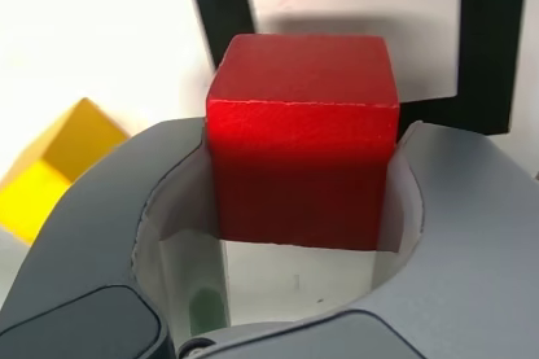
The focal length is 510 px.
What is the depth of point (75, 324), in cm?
7.1
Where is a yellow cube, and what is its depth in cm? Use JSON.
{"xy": [49, 176], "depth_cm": 16.4}
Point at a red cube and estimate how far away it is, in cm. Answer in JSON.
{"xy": [303, 134], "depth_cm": 10.4}
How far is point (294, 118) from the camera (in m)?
0.103
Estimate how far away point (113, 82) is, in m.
0.187
